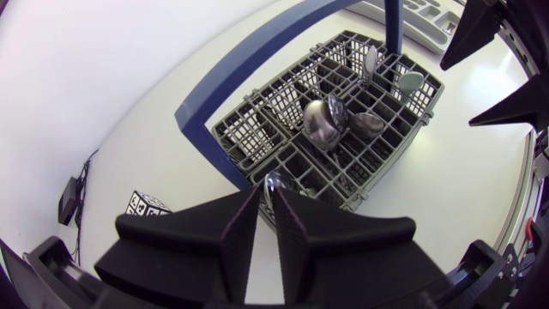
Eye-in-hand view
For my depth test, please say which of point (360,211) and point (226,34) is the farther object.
point (226,34)
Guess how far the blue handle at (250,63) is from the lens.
8 cm
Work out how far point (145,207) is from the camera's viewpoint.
26 cm
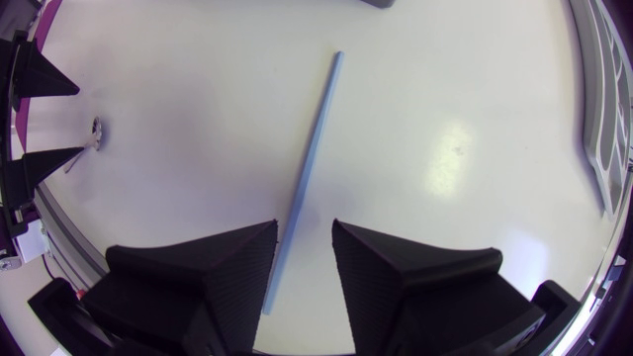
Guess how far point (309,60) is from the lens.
12 cm
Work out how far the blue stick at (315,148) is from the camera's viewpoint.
12 cm
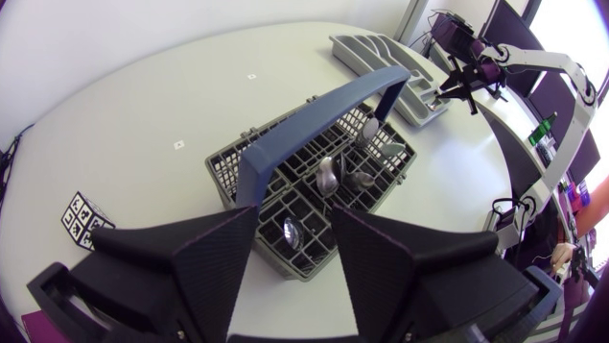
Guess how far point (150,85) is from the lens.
38 cm
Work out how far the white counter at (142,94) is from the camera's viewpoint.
37 cm
